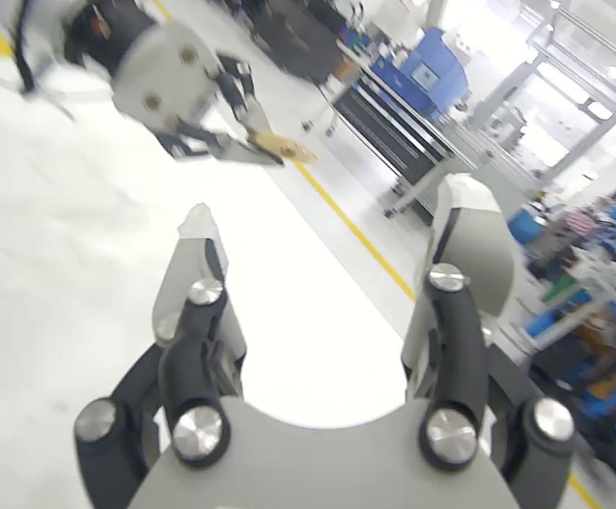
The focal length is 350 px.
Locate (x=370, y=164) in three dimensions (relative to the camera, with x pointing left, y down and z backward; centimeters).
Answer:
(-66.0, -92.9, -346.4)

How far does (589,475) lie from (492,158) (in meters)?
2.23

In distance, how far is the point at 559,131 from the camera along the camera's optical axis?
8.958 feet

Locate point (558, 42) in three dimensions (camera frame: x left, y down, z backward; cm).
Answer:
(-217.6, -180.5, -257.8)

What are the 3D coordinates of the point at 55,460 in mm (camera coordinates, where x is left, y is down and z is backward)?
(167, 137, -234)

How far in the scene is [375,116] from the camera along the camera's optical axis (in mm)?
2715

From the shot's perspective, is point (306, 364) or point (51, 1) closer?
point (51, 1)

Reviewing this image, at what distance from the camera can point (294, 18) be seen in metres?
3.75

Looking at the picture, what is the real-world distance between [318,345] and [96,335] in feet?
0.81

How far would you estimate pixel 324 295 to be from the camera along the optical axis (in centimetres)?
51.3

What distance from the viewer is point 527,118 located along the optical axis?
2789 mm

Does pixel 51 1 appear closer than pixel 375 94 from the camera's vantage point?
Yes

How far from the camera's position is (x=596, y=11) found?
430.5 centimetres

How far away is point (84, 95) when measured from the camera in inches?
18.08

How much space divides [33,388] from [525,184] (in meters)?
3.20

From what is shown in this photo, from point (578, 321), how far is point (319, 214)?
2.10 metres

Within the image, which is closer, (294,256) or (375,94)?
(294,256)

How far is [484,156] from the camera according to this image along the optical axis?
9.109 feet

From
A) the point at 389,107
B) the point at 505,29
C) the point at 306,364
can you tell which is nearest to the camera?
the point at 306,364

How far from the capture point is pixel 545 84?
2.67 metres

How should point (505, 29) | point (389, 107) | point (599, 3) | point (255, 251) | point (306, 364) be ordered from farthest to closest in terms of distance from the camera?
point (505, 29), point (599, 3), point (389, 107), point (255, 251), point (306, 364)

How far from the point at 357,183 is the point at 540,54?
1.92m

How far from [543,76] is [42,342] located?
3.60m
